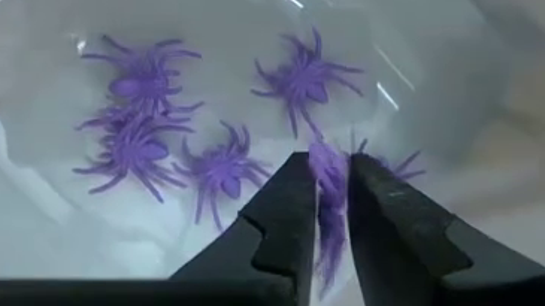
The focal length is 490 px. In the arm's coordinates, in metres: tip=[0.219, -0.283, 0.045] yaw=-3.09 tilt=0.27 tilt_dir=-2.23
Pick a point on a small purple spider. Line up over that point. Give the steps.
Small purple spider: at (142, 85)
Spot straight below the gripper: (301, 135)
Offset right in the image ≈ -0.048 m
Offset up in the image ≈ 0.017 m
Image right, in the arm's axes = (cos(yaw), sin(yaw)) = (cos(-3.09), sin(-3.09)) = (-0.999, -0.052)
Image up, in the arm's axes = (-sin(yaw), cos(yaw)) = (0.052, -0.999)
Move = offset right · image right + offset up · image up = -0.048 · (-0.999, -0.052) + 0.017 · (0.052, -0.999) = (0.049, -0.014) m
Goal = tip + move = (0.219, -0.283) + (0.049, -0.014) = (0.268, -0.297) m
Length of the move = √(0.049² + (-0.014)²) = 0.051 m
Already lined up (within 0.02 m)? 0.051 ≥ 0.02, so no
